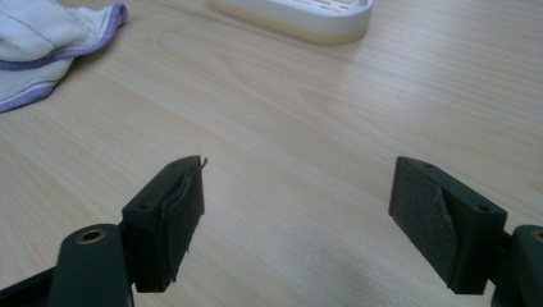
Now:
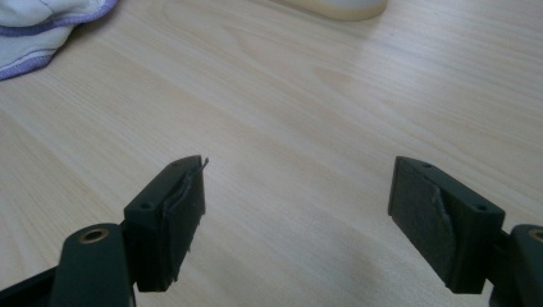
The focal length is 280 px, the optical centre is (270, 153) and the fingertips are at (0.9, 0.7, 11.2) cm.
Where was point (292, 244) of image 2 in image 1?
[285, 259]
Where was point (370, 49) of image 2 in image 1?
[353, 70]
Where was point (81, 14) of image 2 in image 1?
[81, 47]
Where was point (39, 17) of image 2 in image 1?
[41, 52]
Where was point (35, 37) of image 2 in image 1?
[38, 70]
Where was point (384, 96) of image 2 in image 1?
[367, 115]
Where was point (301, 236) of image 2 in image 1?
[293, 250]
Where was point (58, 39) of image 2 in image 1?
[59, 70]
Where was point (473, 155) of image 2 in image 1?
[451, 167]
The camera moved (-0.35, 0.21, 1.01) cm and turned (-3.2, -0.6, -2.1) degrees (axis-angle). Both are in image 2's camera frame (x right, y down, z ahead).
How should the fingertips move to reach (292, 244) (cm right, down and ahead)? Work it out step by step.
Same point in image 1: (285, 259)
Lens distortion: small
With the camera's turn undone = (285, 259) rotated by (3.2, 0.6, 2.1) degrees = (284, 242)
Shift in x = 284 - 292 = -8 px, too small to triangulate
Estimated depth ~ 12.9 cm
Right of the camera = (x - centre x) * depth / focal length = (292 - 270) * 12.9 / 280 = 1.0 cm
Down from the camera = (y - centre y) * depth / focal length = (244 - 153) * 12.9 / 280 = 4.2 cm
From the fingertips = (right, down, depth) - fingertips = (1.0, 4.2, 12.9) - (0.9, 0.7, 11.2) = (0.1, 3.5, 1.7) cm
If I closed now, would that point be between the fingertips? no
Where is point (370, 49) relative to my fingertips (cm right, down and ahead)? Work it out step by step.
Same point in image 1: (353, 70)
Lens distortion: small
With the camera's turn undone = (353, 70) rotated by (3.2, 0.6, 2.1) degrees = (361, 56)
Shift in x = 361 - 370 = -9 px, too small to triangulate
Estimated depth ~ 20.1 cm
Right of the camera = (x - centre x) * depth / focal length = (370 - 270) * 20.1 / 280 = 7.2 cm
Down from the camera = (y - centre y) * depth / focal length = (49 - 153) * 20.1 / 280 = -7.5 cm
From the fingertips = (right, down, depth) - fingertips = (7.2, -7.5, 20.1) - (0.9, 0.7, 11.2) = (6.3, -8.2, 8.9) cm
If I closed now, would that point be between the fingertips? no
